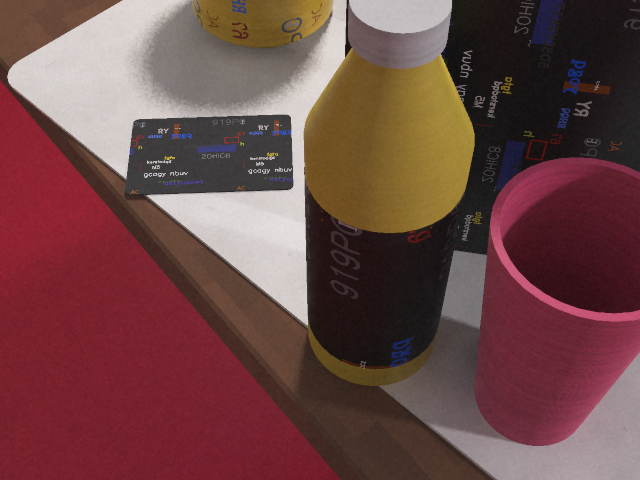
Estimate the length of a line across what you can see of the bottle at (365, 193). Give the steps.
Physical size ≈ 5.5 cm
Endpoints: (305, 193), (464, 193)
Size in the image = 464 - 305 = 159 px
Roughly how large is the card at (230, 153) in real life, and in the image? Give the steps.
Physical size ≈ 8.5 cm
Endpoints: (129, 157), (291, 152)
Size in the image = √((291 - 129)² + (157 - 152)²) = 162 px
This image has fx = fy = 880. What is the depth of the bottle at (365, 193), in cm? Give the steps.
Distance from the camera = focal length × physical size / size in the image = 880 × 5.5 / 159 = 30.4 cm
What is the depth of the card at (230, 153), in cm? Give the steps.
Distance from the camera = focal length × physical size / size in the image = 880 × 8.5 / 162 = 46.2 cm
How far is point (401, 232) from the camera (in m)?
0.295
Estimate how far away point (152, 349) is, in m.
1.387
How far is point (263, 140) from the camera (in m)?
0.469
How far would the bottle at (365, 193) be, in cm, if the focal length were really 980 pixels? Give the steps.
Distance from the camera = focal length × physical size / size in the image = 980 × 5.5 / 159 = 33.9 cm
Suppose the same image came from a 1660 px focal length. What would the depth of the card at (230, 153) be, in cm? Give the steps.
Distance from the camera = focal length × physical size / size in the image = 1660 × 8.5 / 162 = 87.1 cm
